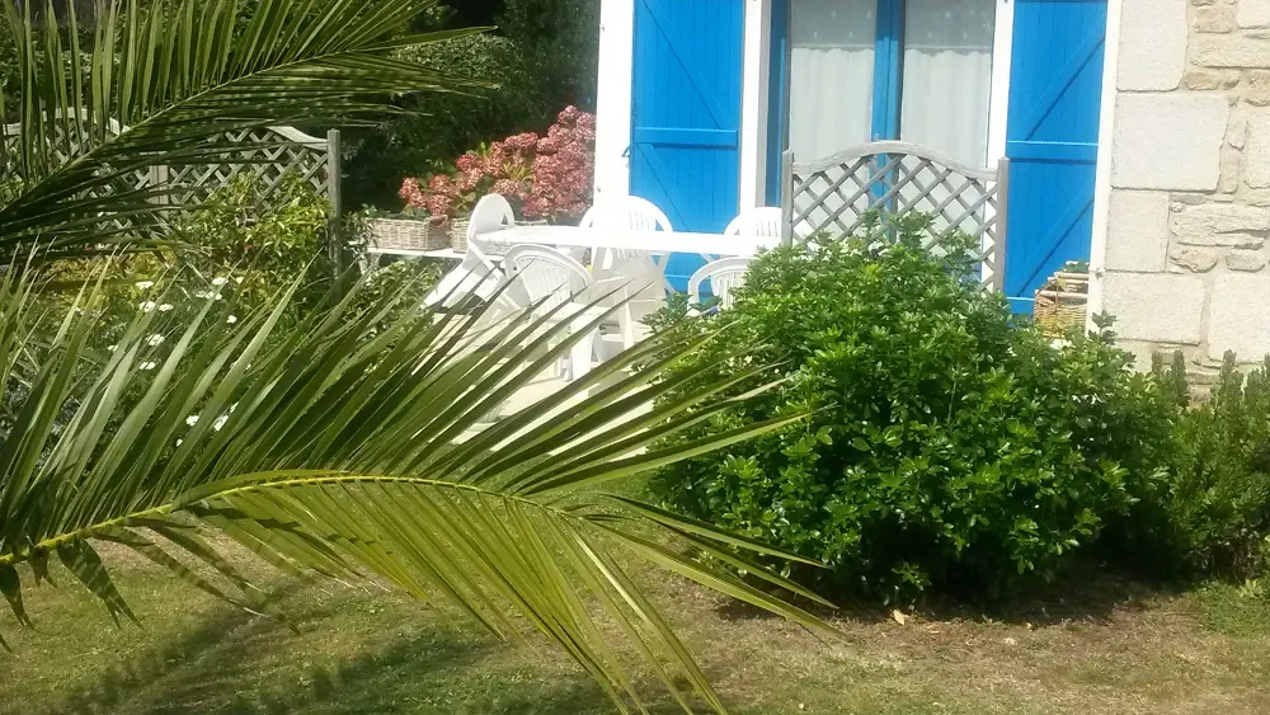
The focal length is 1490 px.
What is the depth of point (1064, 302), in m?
7.078
